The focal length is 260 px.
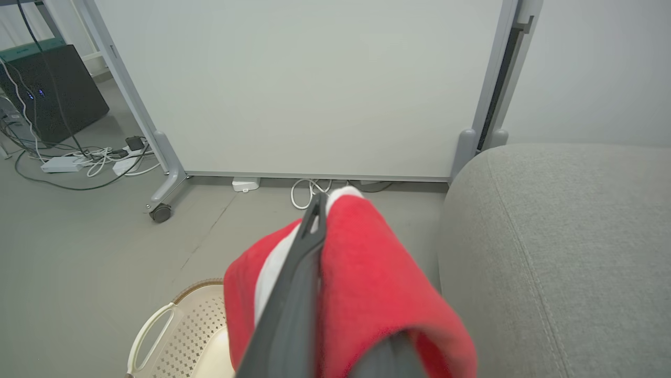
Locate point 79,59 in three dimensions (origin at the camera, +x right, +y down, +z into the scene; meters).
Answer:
(-1.628, -0.813, 1.539)

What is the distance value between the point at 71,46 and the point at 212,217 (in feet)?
5.422

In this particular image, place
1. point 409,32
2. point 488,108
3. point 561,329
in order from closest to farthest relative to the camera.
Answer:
point 561,329, point 409,32, point 488,108

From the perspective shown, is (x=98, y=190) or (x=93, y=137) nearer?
(x=98, y=190)

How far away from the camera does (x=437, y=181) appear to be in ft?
2.626

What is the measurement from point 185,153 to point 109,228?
35.9cm

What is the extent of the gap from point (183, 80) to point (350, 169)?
544 millimetres

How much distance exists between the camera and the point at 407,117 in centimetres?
68.1

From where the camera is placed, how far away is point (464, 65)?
1.908 ft

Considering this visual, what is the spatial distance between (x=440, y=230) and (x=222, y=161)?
72.6cm

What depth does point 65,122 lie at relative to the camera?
1.403 m

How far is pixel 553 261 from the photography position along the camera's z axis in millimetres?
245

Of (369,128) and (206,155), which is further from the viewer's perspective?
(206,155)

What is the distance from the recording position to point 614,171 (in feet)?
1.035

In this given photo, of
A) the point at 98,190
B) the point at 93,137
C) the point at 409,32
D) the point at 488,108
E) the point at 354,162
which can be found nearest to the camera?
the point at 409,32

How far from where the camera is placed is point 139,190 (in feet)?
3.271

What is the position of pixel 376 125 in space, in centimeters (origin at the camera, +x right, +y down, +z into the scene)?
(11.8, -16.9, 71.0)

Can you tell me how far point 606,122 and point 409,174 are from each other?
50.3cm

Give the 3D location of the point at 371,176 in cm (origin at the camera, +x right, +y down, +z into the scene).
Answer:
(12.2, -3.4, 82.4)

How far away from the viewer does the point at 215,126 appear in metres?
0.791

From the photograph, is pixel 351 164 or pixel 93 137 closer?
pixel 351 164

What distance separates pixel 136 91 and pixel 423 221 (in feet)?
3.115

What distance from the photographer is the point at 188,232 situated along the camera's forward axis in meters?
0.796
